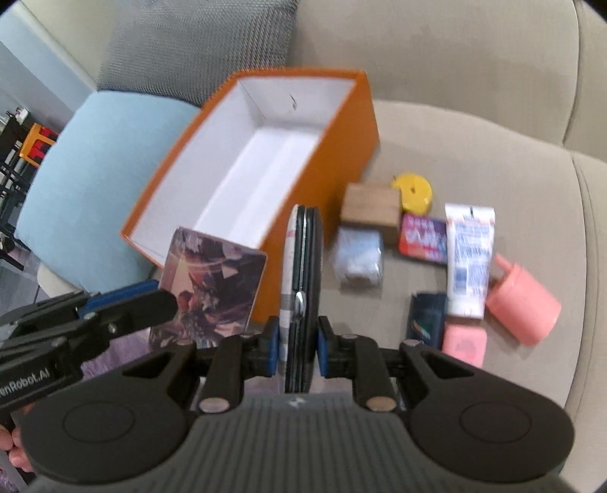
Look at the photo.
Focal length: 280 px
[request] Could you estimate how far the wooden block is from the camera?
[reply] The depth is 28.2 cm.
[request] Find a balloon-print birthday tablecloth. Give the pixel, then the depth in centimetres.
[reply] I can't spot any balloon-print birthday tablecloth.
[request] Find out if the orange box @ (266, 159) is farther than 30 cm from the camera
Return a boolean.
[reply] True
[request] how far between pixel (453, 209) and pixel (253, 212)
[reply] roughly 26.2 cm
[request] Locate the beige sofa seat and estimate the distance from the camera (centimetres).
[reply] (474, 133), 35.0 cm
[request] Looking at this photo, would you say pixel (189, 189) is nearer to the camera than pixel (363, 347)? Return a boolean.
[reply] False
